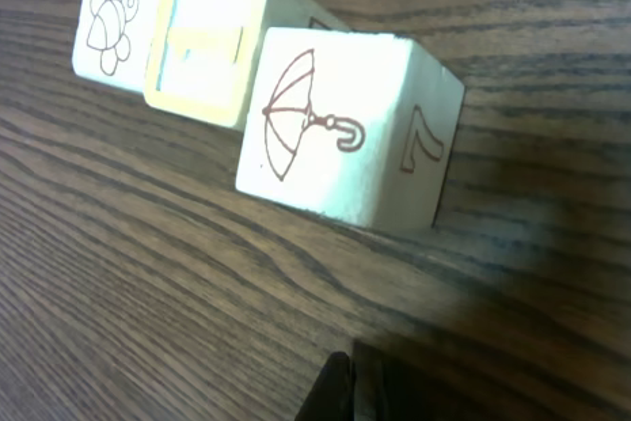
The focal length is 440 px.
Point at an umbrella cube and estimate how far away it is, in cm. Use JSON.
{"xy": [356, 95], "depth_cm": 7.0}
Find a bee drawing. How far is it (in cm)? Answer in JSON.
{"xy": [114, 11], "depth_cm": 10.0}
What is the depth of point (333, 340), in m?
0.107
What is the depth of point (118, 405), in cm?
14.6
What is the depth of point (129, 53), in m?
0.097
